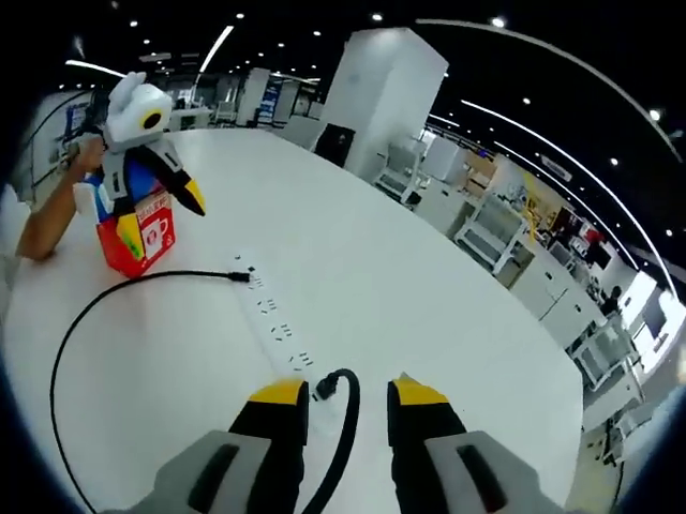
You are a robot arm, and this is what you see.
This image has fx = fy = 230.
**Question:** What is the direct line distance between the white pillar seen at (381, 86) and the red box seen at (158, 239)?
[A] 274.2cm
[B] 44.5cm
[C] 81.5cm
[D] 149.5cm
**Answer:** A

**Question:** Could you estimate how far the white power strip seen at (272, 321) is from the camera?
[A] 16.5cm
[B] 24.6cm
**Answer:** B

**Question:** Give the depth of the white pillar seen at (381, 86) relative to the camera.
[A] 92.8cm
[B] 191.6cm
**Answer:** B

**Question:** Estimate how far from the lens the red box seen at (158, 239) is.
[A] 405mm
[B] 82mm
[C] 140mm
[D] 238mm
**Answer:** D

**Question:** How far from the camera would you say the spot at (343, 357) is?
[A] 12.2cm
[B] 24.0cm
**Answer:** B

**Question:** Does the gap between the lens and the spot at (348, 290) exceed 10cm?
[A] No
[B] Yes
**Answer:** B

